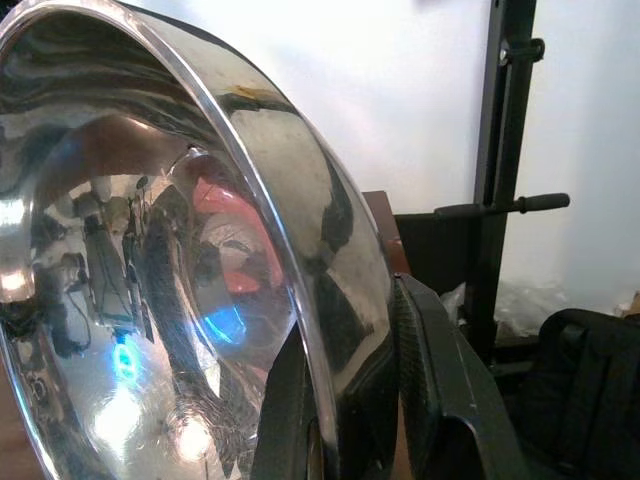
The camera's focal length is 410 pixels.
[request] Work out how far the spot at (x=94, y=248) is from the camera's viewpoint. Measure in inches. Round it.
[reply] 7 inches
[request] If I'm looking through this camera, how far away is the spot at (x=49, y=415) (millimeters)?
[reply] 175 millimeters
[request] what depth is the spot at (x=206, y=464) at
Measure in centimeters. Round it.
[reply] 16 centimeters
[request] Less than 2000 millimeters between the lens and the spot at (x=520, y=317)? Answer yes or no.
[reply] yes
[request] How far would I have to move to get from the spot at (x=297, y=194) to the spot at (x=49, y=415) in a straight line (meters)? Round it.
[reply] 0.18 meters
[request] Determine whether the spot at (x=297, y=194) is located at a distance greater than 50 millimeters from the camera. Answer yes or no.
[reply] yes
